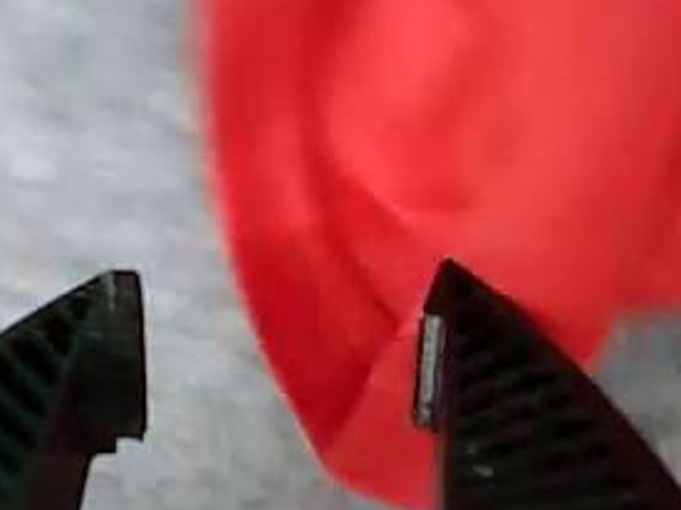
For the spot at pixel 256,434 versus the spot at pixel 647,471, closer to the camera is the spot at pixel 647,471.
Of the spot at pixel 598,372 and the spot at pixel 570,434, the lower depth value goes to the spot at pixel 570,434.
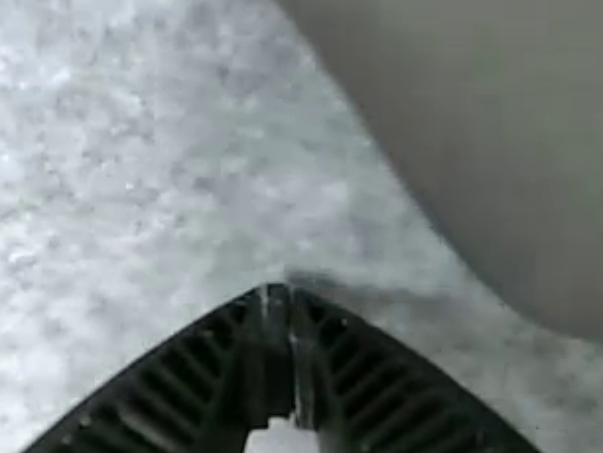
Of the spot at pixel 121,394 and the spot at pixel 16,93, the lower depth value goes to the spot at pixel 121,394.
